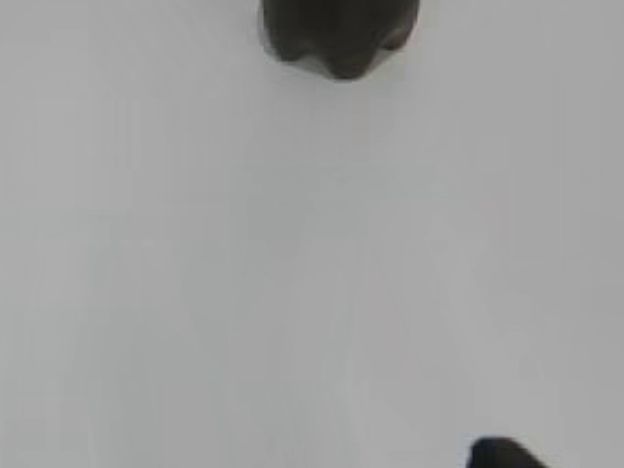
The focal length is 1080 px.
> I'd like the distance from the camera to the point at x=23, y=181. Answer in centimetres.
36.8 centimetres, roughly.
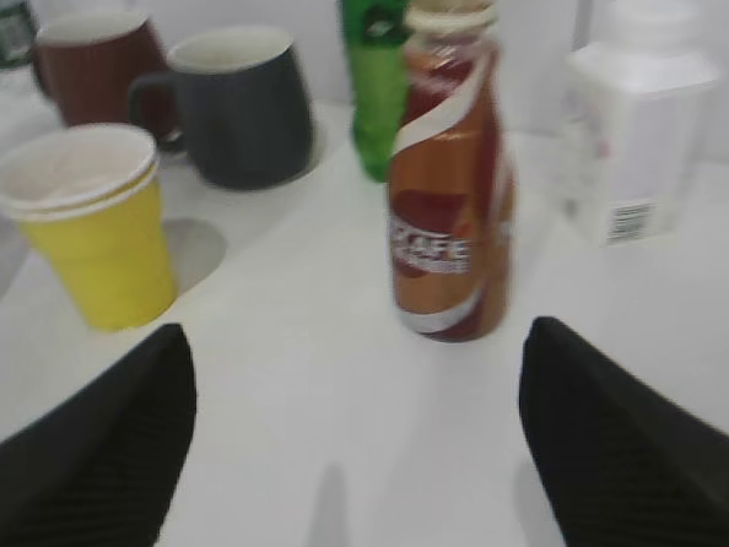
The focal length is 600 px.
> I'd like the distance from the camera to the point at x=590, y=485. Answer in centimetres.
9.4 centimetres, roughly.
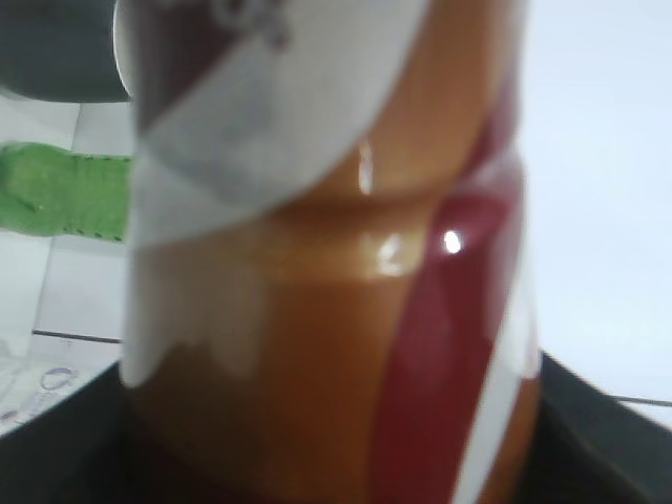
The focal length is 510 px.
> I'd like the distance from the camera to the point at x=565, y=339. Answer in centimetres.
41.7 centimetres, roughly.
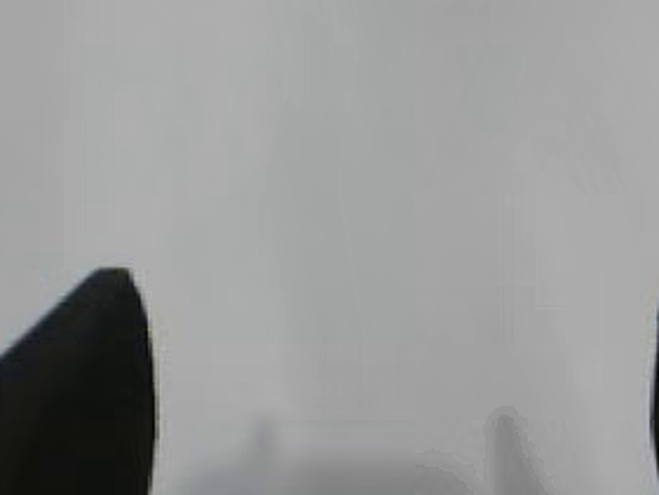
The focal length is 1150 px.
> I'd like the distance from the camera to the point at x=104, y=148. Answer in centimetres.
34.1 centimetres, roughly.
